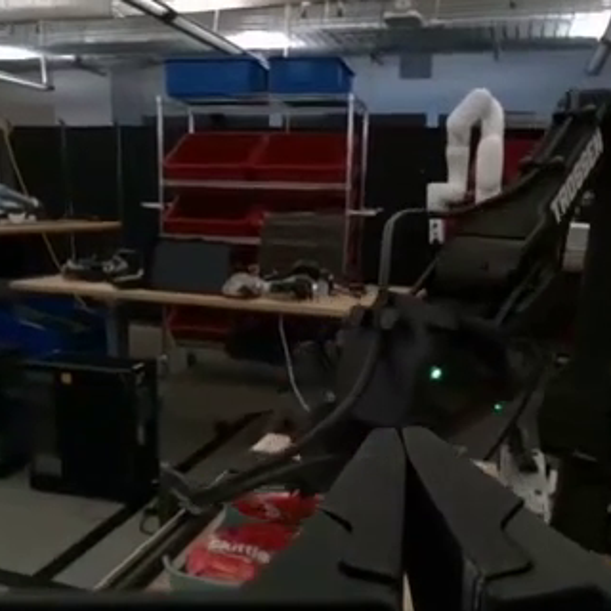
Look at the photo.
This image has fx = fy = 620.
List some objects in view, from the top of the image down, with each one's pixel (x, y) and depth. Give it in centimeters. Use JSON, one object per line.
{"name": "blue plastic bin", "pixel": [287, 75], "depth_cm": 353.8}
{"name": "blue plastic bin", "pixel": [212, 77], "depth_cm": 360.0}
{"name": "red plastic bin", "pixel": [201, 155], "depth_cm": 357.1}
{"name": "red plastic bin", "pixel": [285, 157], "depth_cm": 347.1}
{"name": "red plastic bin", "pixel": [214, 214], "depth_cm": 359.9}
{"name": "wooden workbench", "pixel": [337, 306], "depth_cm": 238.3}

